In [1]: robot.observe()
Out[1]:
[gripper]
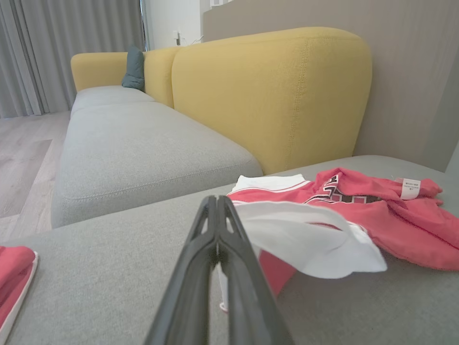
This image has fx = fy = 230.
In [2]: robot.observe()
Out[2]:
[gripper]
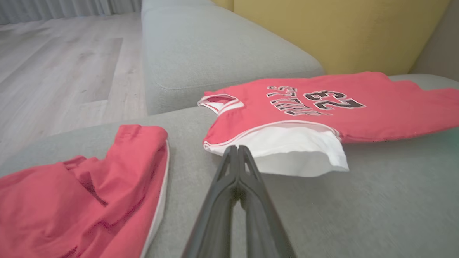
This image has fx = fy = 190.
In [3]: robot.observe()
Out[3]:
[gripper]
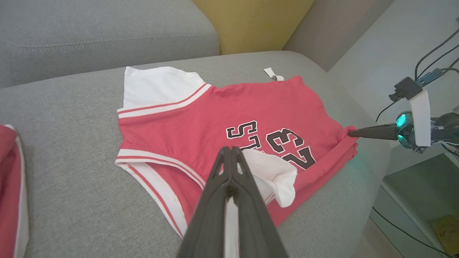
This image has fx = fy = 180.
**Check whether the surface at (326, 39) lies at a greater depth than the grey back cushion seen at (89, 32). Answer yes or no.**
Yes

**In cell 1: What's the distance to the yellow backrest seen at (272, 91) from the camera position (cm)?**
66.8

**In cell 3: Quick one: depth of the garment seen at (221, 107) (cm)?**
30.7

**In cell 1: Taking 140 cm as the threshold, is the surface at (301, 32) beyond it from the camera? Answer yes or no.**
No

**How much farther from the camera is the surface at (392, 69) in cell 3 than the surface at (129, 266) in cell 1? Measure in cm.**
48.6

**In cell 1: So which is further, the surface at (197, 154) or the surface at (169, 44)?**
surface at (169, 44)

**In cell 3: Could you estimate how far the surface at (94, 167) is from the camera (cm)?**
19.3

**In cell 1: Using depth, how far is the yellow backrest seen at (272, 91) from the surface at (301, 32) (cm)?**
15.7

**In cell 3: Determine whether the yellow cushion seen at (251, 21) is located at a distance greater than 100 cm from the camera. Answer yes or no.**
No

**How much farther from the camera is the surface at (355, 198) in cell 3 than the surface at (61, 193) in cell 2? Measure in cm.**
17.6

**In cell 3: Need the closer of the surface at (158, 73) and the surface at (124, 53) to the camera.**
surface at (158, 73)

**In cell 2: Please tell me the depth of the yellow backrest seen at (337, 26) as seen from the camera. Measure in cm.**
58.3

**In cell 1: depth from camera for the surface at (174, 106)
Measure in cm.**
150.8

